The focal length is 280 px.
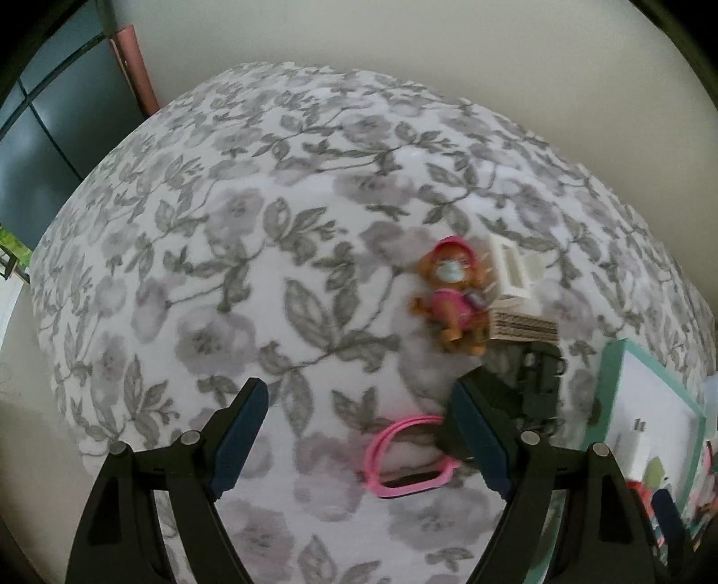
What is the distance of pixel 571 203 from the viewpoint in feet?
0.796

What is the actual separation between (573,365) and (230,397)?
271 mm

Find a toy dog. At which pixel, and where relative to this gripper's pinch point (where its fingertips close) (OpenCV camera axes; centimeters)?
(453, 299), offset (6.3, -4.1, 4.4)

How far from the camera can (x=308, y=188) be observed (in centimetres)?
23.9

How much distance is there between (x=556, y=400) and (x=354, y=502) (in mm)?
154

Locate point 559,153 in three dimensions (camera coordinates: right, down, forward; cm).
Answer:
(30.3, -23.3, 28.2)

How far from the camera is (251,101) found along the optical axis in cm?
33.1

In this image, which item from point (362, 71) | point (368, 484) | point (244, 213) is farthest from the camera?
point (362, 71)

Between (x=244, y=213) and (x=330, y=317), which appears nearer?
(x=330, y=317)

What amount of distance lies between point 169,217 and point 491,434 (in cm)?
32.7

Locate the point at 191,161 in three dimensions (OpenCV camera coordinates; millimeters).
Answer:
(-215, -191, 273)

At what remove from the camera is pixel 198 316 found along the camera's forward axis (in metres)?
0.195

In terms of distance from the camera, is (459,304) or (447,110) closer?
(459,304)

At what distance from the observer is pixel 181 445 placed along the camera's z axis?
65mm

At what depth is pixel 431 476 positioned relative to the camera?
0.467 ft

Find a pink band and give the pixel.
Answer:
(404, 454)

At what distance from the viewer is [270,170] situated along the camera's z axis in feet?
0.831

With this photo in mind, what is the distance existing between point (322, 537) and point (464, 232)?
0.860ft

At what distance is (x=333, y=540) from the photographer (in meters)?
0.136
